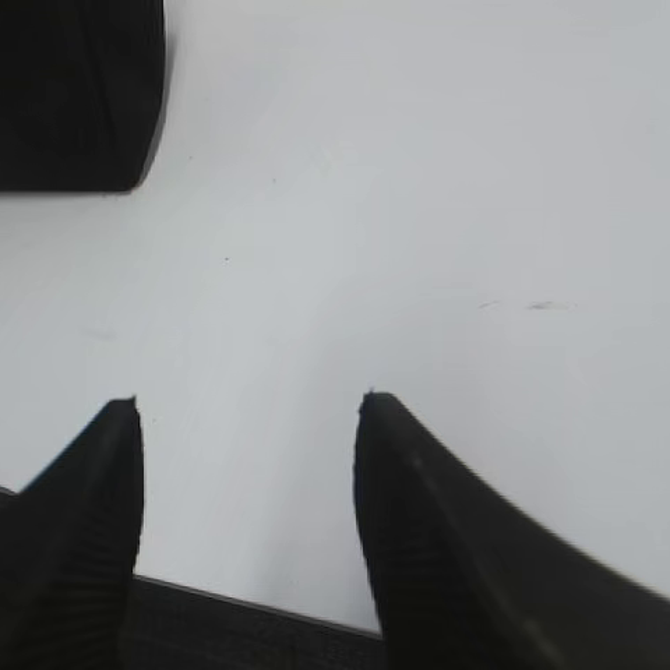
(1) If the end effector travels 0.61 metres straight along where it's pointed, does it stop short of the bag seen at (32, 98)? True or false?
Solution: false
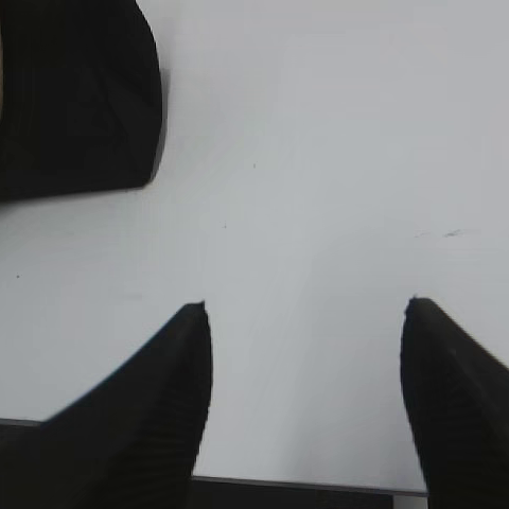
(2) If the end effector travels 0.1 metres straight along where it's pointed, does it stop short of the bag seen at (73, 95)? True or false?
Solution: true
